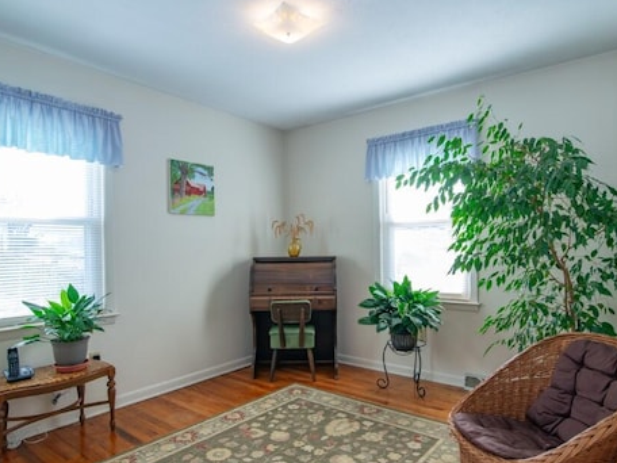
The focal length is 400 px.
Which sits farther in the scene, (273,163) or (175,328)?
(273,163)

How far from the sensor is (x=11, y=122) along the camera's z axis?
2680 mm

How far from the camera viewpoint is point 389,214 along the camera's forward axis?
4.06 metres

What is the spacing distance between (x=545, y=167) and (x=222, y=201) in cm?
298

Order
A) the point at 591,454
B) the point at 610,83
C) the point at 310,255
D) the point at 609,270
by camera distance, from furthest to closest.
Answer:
the point at 310,255 → the point at 610,83 → the point at 609,270 → the point at 591,454

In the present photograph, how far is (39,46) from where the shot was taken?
9.28 feet

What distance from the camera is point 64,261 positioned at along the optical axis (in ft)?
9.76

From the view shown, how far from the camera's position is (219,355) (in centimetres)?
400

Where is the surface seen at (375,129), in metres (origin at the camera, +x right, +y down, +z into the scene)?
(0.69, -1.05, 4.13)

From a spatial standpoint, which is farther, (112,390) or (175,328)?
(175,328)

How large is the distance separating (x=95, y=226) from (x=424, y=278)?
9.58ft

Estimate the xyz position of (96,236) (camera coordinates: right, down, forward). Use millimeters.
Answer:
(-1682, 42, 3155)

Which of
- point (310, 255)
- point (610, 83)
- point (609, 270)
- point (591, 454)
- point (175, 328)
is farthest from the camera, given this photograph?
point (310, 255)

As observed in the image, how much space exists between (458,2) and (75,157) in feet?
9.20

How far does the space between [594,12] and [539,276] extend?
1.70 metres

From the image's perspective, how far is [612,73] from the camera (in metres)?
2.94

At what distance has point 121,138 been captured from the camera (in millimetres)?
3283

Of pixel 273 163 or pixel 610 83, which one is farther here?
pixel 273 163

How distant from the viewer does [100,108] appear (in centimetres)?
317

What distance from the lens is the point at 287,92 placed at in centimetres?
369

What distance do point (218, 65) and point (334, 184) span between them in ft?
5.85

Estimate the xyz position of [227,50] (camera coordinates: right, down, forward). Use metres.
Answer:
(-0.58, -1.30, 2.91)

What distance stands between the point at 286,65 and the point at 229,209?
1.62 metres
